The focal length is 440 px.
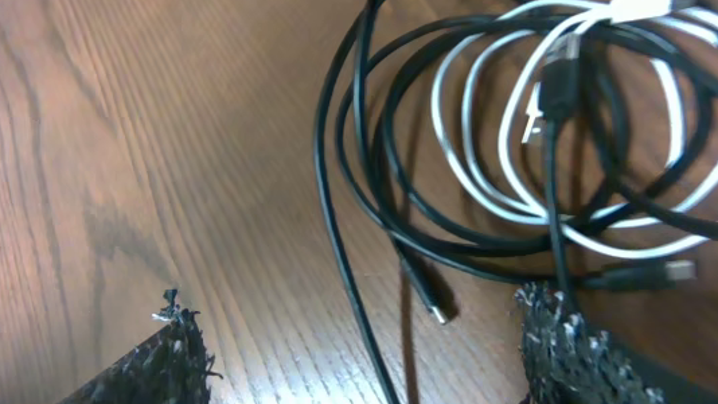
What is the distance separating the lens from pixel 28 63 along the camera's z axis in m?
0.349

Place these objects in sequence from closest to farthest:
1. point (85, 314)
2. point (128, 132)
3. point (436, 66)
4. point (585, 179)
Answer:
point (585, 179), point (436, 66), point (85, 314), point (128, 132)

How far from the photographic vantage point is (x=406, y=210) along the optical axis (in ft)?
0.668

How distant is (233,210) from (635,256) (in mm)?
187

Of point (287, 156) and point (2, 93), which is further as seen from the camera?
point (2, 93)

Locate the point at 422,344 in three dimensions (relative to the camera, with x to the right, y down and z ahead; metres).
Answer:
(0.027, 0.059, 0.185)

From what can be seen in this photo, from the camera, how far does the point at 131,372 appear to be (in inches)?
2.81

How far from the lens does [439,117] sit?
0.207 m

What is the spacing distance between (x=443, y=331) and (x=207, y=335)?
0.118 metres

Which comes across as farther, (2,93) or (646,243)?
(2,93)

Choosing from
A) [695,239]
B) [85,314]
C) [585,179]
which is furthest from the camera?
[85,314]

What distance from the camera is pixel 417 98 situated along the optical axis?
218 millimetres

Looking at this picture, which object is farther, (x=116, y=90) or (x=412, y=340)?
(x=116, y=90)

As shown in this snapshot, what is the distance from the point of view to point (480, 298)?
18.2 cm

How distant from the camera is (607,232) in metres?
0.173

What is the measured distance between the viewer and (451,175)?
201 millimetres

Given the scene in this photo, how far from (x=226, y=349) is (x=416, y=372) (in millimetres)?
94

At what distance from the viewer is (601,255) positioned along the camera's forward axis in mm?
171

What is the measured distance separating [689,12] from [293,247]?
0.201m

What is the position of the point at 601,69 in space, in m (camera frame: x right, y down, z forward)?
(0.106, -0.058, 0.190)

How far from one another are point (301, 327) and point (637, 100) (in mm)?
177

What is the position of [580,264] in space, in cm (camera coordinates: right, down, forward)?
(8.6, 2.4, 17.3)

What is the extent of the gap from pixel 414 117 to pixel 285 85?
0.267 feet
